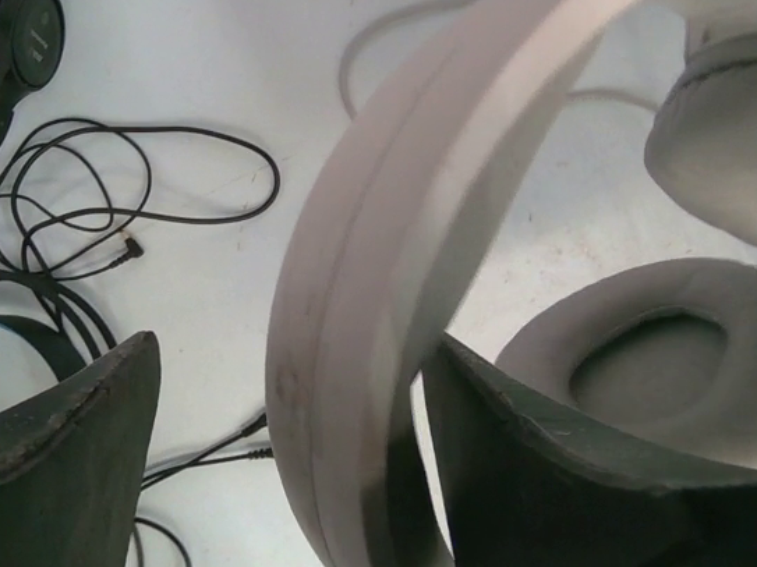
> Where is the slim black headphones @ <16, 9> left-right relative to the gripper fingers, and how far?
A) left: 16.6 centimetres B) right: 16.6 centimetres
A
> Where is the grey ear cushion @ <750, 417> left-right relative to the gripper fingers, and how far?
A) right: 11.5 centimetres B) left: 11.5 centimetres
A
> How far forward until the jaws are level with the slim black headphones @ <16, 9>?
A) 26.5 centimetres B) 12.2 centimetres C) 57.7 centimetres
A
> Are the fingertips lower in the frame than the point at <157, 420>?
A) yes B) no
B
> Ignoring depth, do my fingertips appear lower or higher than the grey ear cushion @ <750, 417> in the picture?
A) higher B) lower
A
